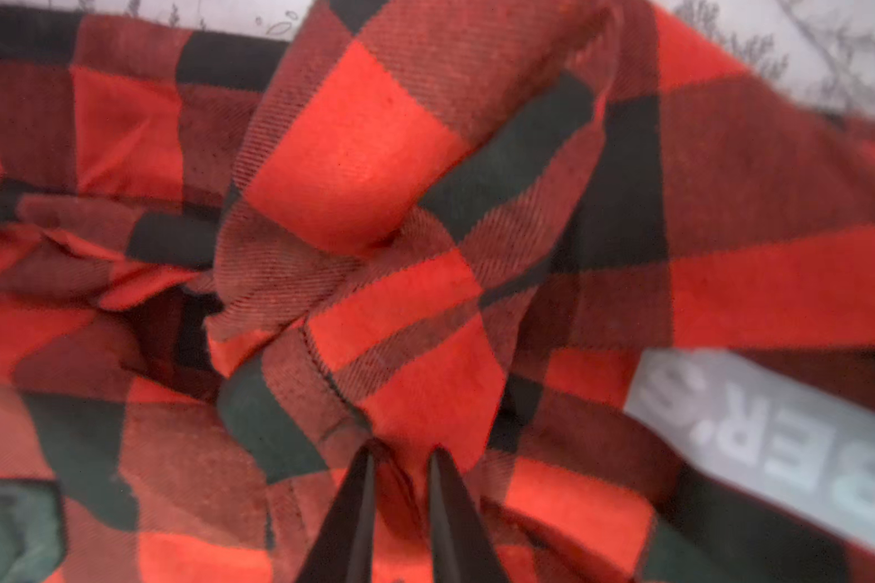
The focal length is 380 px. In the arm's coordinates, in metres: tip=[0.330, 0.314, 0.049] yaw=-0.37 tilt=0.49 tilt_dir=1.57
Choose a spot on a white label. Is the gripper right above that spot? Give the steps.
White label: pixel (800, 455)
Where the gripper would land: (397, 473)
Gap right in the image ≈ 0.094 m
Gap up in the image ≈ 0.006 m
Image right, in the arm's axes = (cos(yaw), sin(yaw)) = (cos(-0.37), sin(-0.37)) = (0.932, -0.362)
Image up, in the arm's axes = (-sin(yaw), cos(yaw)) = (0.362, 0.932)
Move = gap right × image right + gap up × image up = 0.094 × (0.932, -0.362) + 0.006 × (0.362, 0.932) = (0.090, -0.028) m
New position = tip + move = (0.330, 0.314) + (0.090, -0.028) = (0.420, 0.286) m
Distance to move = √(0.090² + (-0.028)²) = 0.094 m
Lined up (within 0.02 m)? 0.094 ≥ 0.02, so no
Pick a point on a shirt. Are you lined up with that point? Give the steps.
Shirt: pixel (395, 165)
Where the gripper would land: (397, 473)
Gap right in the image ≈ 0.003 m
Gap up in the image ≈ 0.067 m
Image right, in the arm's axes = (cos(yaw), sin(yaw)) = (cos(-0.37), sin(-0.37)) = (0.932, -0.362)
Image up, in the arm's axes = (-sin(yaw), cos(yaw)) = (0.362, 0.932)
Move = gap right × image right + gap up × image up = 0.003 × (0.932, -0.362) + 0.067 × (0.362, 0.932) = (0.027, 0.061) m
New position = tip + move = (0.330, 0.314) + (0.027, 0.061) = (0.357, 0.375) m
Distance to move = √(0.027² + 0.061²) = 0.067 m
Lined up (within 0.02 m)? 0.067 ≥ 0.02, so no
